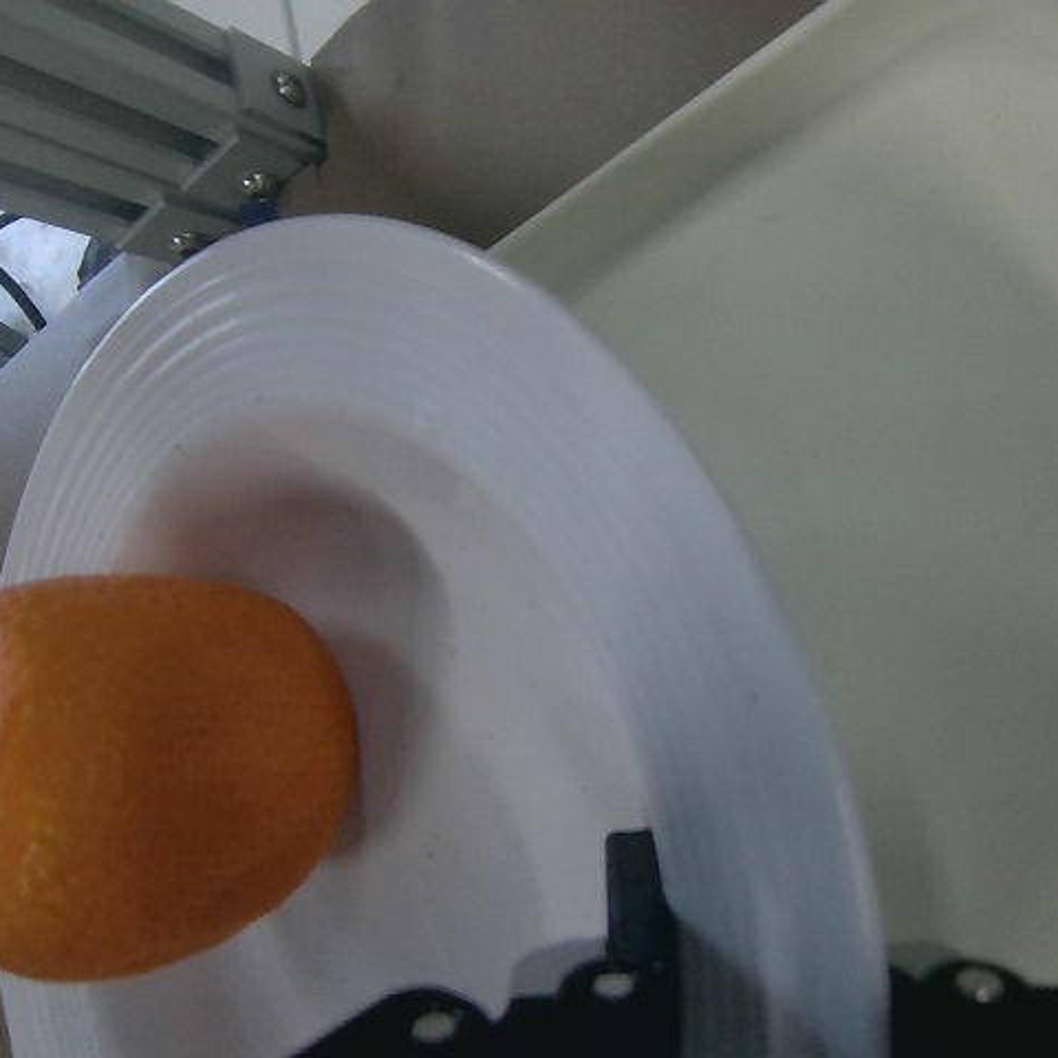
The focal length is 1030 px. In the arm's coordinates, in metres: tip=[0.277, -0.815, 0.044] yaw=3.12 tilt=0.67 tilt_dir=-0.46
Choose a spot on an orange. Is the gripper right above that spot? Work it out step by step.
Orange: pixel (122, 774)
Going straight down, the gripper lands at: (779, 863)
Error right in the image ≈ -0.066 m
Error up in the image ≈ 0.021 m
Image right, in the arm's axes = (cos(yaw), sin(yaw)) = (cos(3.12), sin(3.12)) = (-1.000, 0.022)
Image up, in the arm's axes = (-sin(yaw), cos(yaw)) = (-0.022, -1.000)
Move = error right × image right + error up × image up = -0.066 × (-1.000, 0.022) + 0.021 × (-0.022, -1.000) = (0.066, -0.022) m
New position = tip + move = (0.277, -0.815) + (0.066, -0.022) = (0.343, -0.837) m
Distance to move = √(0.066² + (-0.022)²) = 0.070 m
Lined up (within 0.02 m)? 0.070 ≥ 0.02, so no
